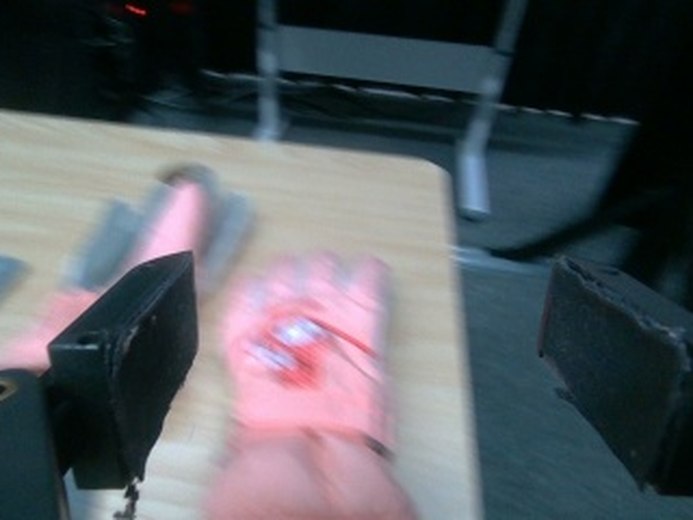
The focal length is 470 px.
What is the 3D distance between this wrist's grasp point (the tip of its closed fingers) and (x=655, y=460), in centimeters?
6.3

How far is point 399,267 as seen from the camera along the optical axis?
1.230 feet

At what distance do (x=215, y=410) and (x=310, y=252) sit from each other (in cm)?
15.2

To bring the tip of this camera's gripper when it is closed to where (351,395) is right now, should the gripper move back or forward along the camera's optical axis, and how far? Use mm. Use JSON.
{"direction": "forward", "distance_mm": 113}

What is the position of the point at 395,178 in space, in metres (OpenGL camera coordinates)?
(0.048, 0.081, -0.471)

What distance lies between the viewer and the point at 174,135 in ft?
1.652

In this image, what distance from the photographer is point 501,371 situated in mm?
1040

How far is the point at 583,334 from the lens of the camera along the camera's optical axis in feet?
0.281

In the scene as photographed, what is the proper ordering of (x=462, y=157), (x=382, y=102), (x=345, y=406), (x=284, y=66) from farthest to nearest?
(x=382, y=102)
(x=462, y=157)
(x=284, y=66)
(x=345, y=406)

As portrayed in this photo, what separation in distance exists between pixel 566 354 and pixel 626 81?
2.236m

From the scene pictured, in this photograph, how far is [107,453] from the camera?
0.064 meters

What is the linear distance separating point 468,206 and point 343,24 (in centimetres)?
70.6

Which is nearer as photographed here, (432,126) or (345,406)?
(345,406)

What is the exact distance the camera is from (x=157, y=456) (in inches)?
9.63

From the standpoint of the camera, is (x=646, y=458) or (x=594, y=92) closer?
(x=646, y=458)

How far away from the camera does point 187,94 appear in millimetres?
1973

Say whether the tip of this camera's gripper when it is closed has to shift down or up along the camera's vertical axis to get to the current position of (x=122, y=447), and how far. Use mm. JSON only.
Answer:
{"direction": "down", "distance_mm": 18}

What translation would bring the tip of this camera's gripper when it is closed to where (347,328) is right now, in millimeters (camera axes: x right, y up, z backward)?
(-3, -29, -148)

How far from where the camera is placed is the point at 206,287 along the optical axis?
33.2 cm

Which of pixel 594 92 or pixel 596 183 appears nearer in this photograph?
pixel 596 183

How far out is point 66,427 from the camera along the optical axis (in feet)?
0.197

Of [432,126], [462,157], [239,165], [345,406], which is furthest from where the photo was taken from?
[432,126]

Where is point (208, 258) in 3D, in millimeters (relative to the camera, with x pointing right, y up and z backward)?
(-100, 1, -334)

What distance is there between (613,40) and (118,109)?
1.876 meters

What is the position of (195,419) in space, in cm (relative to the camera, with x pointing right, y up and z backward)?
(-8.6, -9.1, -26.3)

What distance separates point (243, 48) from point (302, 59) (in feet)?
1.645

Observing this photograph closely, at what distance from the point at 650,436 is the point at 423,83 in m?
1.619
